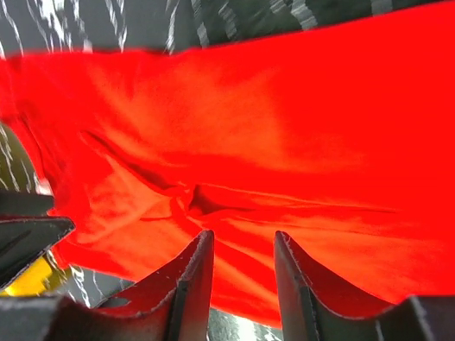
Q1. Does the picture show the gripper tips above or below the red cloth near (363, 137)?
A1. Below

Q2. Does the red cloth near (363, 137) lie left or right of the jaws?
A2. Right

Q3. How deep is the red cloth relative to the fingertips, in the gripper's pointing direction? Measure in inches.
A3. Approx. 2.8 inches

